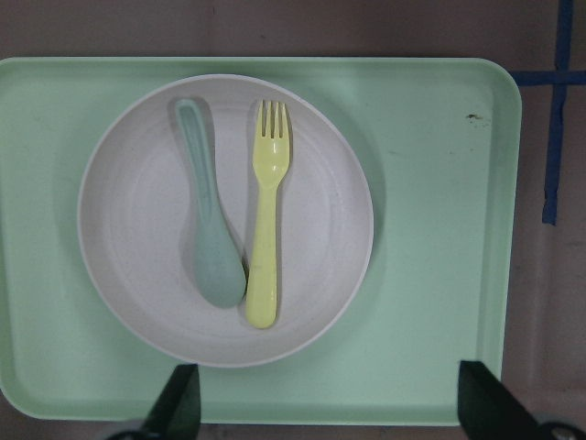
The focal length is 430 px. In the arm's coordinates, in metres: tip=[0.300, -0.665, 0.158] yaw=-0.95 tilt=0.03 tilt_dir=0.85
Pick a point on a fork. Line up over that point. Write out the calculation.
Fork: at (271, 147)
Spot straight below the gripper: (314, 285)
Error right in the image ≈ -0.028 m
Error up in the image ≈ 0.099 m
Image right, in the arm's axes = (cos(yaw), sin(yaw)) = (cos(-0.95), sin(-0.95)) = (0.582, -0.813)
Image up, in the arm's axes = (-sin(yaw), cos(yaw)) = (0.813, 0.582)
Move = error right · image right + error up · image up = -0.028 · (0.582, -0.813) + 0.099 · (0.813, 0.582) = (0.064, 0.080) m
Target = tip + move = (0.300, -0.665) + (0.064, 0.080) = (0.364, -0.585) m
Distance to move = √(0.064² + 0.080²) = 0.102 m
Lined up to begin with (within 0.02 m)? 0.102 ≥ 0.02, so no
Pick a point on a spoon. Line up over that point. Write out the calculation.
Spoon: at (221, 279)
Spot straight below the gripper: (314, 285)
Error right in the image ≈ -0.068 m
Error up in the image ≈ 0.007 m
Image right, in the arm's axes = (cos(yaw), sin(yaw)) = (cos(-0.95), sin(-0.95)) = (0.582, -0.813)
Image up, in the arm's axes = (-sin(yaw), cos(yaw)) = (0.813, 0.582)
Move = error right · image right + error up · image up = -0.068 · (0.582, -0.813) + 0.007 · (0.813, 0.582) = (-0.034, 0.059) m
Target = tip + move = (0.300, -0.665) + (-0.034, 0.059) = (0.266, -0.606) m
Distance to move = √((-0.034)² + 0.059²) = 0.068 m
Lined up to begin with (within 0.02 m)? 0.068 ≥ 0.02, so no
